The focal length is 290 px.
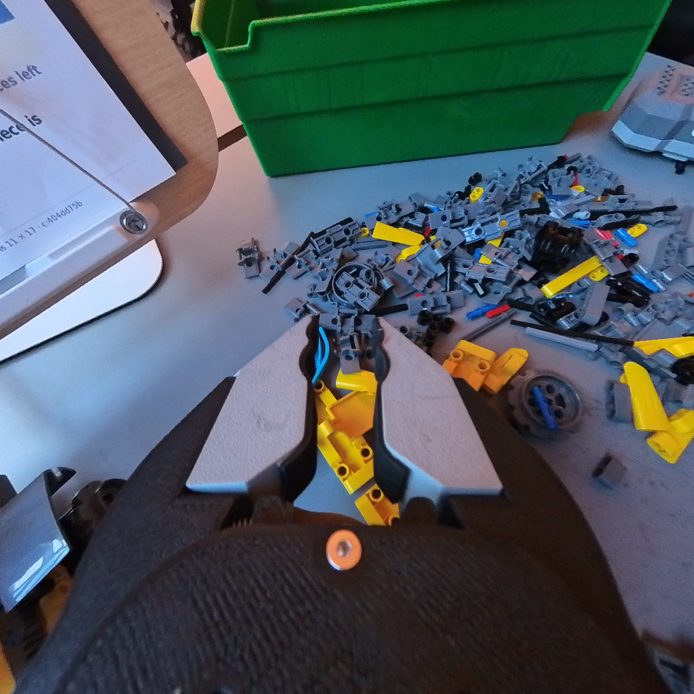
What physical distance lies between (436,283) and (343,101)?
0.149 meters

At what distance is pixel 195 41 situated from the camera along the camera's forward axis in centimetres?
138.7

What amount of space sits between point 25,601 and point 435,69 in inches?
13.55

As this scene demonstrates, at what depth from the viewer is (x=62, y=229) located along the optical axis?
14.5cm

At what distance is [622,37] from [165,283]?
0.356 meters

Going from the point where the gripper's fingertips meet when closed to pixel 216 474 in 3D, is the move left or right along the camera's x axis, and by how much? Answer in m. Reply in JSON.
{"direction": "left", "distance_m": 0.029}

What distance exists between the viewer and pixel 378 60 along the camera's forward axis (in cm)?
18.9

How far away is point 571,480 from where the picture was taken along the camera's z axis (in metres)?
0.157

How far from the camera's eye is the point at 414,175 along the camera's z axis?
256 millimetres

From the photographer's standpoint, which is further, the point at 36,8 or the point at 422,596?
the point at 36,8

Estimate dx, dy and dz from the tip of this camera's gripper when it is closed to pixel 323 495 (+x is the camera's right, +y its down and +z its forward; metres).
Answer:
(-0.013, 0.098, 0.011)

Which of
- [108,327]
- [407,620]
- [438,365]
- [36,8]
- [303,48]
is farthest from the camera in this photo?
[108,327]

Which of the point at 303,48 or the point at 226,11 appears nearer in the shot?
the point at 303,48

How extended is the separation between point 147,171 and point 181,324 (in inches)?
3.82

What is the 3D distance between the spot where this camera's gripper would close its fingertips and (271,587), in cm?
11.9

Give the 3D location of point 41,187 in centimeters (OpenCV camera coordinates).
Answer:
(-14.4, -7.5, 13.7)

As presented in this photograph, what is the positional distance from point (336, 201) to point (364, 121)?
60 millimetres

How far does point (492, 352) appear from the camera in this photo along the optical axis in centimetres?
17.6

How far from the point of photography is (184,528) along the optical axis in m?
0.056

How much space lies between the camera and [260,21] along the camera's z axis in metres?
0.167

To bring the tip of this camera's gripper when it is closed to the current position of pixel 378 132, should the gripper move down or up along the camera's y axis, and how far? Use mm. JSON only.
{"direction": "up", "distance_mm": 158}

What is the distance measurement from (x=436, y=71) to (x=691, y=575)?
1.046 ft

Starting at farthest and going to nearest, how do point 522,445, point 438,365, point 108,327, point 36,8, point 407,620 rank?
point 108,327 > point 36,8 > point 438,365 > point 522,445 > point 407,620

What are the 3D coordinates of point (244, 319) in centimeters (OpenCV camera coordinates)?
(-7.4, -2.0, 21.1)

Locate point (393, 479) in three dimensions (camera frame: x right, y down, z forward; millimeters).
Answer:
(11, 33, 72)

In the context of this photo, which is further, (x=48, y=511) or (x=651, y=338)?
(x=651, y=338)

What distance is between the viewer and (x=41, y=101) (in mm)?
130
